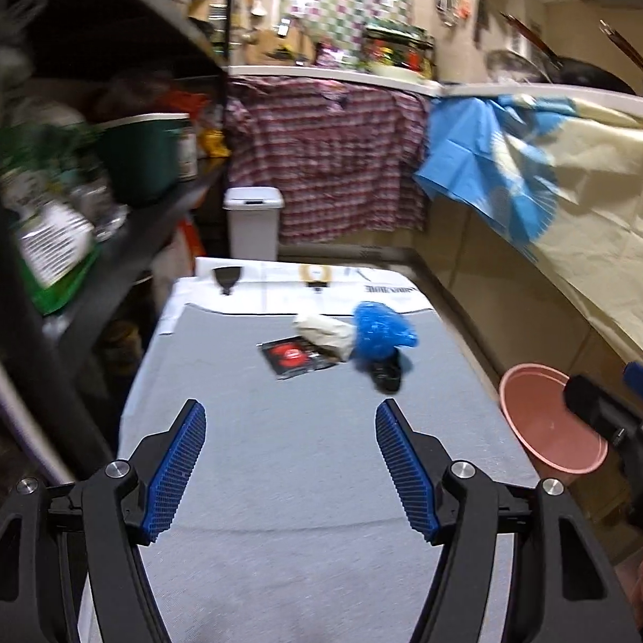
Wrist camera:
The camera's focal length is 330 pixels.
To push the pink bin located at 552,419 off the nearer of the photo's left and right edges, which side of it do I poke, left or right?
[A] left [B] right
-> A
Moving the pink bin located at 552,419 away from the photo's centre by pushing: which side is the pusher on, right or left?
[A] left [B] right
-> A
